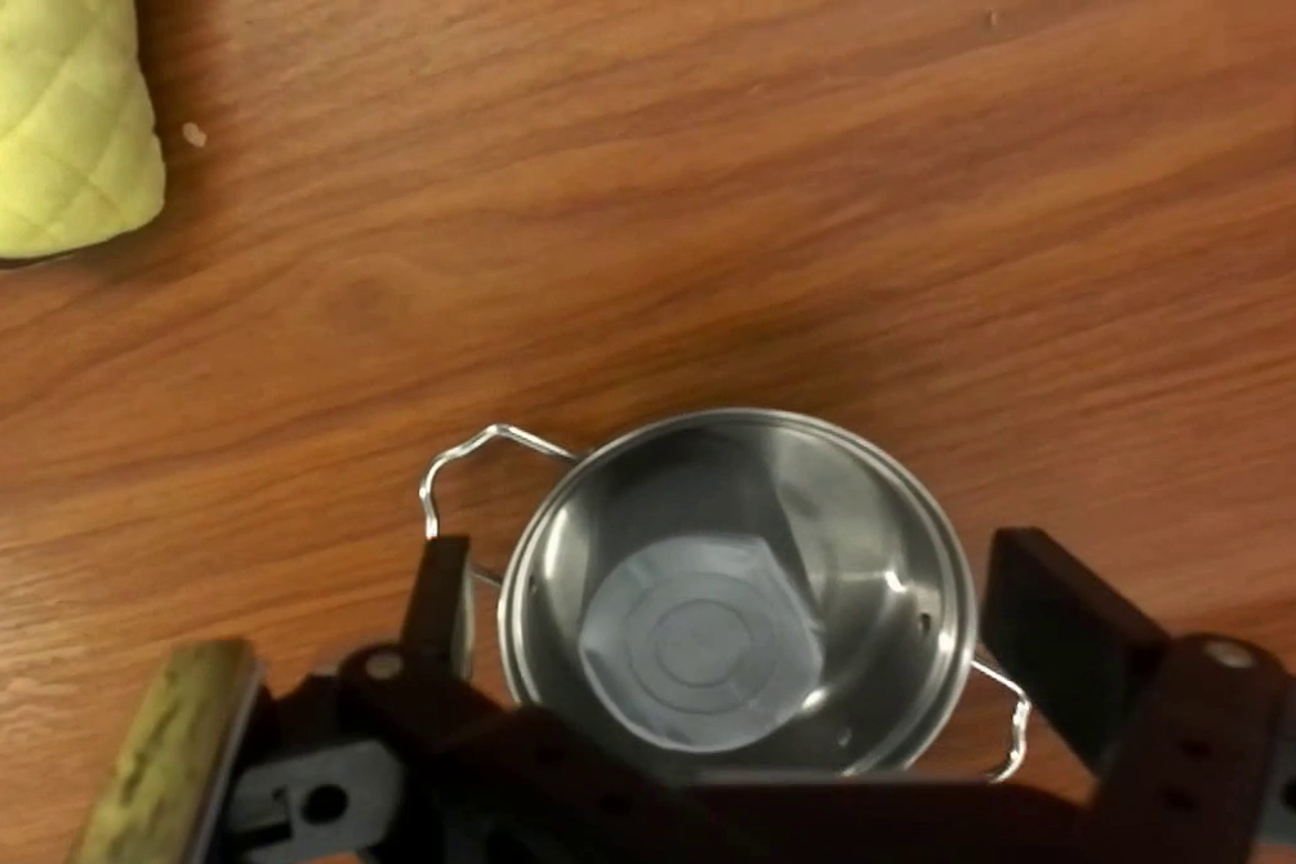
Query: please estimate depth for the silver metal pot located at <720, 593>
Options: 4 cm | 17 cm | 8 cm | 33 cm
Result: 17 cm
